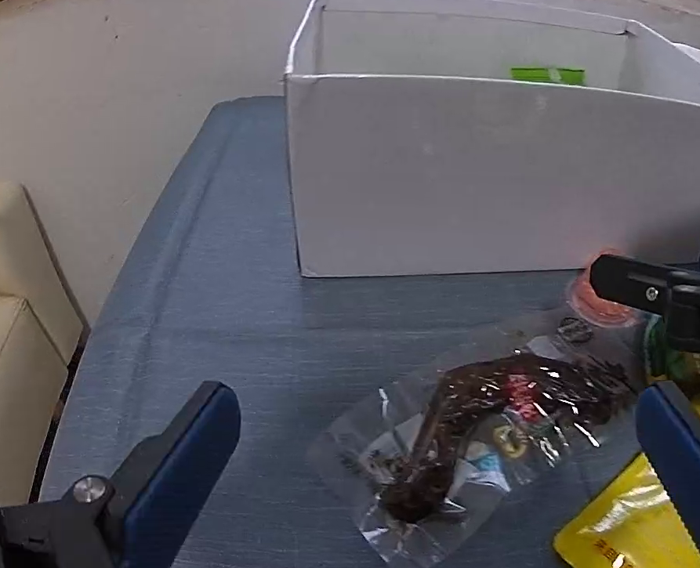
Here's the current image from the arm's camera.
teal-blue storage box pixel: not in the image
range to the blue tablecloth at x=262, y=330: 25 cm
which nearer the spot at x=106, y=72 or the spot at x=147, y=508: the spot at x=147, y=508
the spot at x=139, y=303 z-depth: 26 cm
